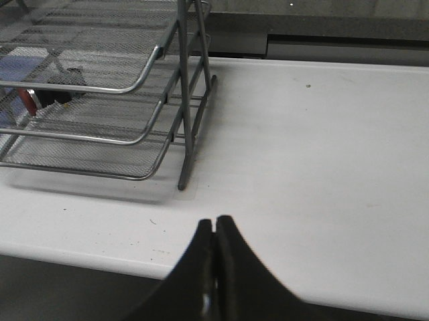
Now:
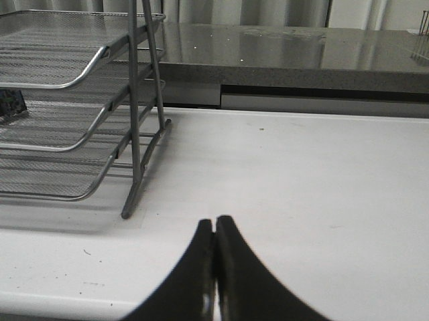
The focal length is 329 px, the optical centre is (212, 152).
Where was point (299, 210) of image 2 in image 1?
[338, 186]
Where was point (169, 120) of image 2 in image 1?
[214, 77]
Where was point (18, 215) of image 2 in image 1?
[92, 183]
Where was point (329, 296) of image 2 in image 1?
[357, 274]
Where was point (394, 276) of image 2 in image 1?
[420, 259]
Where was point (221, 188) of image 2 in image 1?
[265, 159]
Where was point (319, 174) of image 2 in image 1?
[363, 143]
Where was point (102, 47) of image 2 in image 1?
[157, 46]
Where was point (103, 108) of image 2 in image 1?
[159, 102]
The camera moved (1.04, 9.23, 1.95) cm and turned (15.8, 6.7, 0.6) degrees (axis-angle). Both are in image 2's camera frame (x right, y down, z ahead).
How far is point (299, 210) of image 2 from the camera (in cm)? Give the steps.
In image 1: (338, 186)
Lens distortion: small
Corrected for the turn = (338, 186) rotated by (-15.8, -6.7, -0.6) degrees = (303, 279)
Disparity in y = 279 − 210 = 69 px
Pixels from centre = 279 − 152 = 127 px
Depth = (focal length × move down − pixels from centre × move ahead) ÷ disparity = (329 × 9.23 − 127 × 1.95) ÷ 69 = (3036.67 − 247.65) ÷ 69 = 2789.02 ÷ 69 = 40.4 cm
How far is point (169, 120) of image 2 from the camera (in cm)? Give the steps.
In image 1: (214, 77)
Lens distortion: small
Corrected for the turn = (214, 77) rotated by (-15.8, -6.7, -0.6) degrees = (175, 169)
Disparity in y = 169 − 120 = 49 px
Pixels from centre = 169 − 152 = 17 px
Depth = (focal length × move down − pixels from centre × move ahead) ÷ disparity = (329 × 9.23 − 17 × 1.95) ÷ 49 = (3036.67 − 33.15) ÷ 49 = 3003.52 ÷ 49 = 61.3 cm
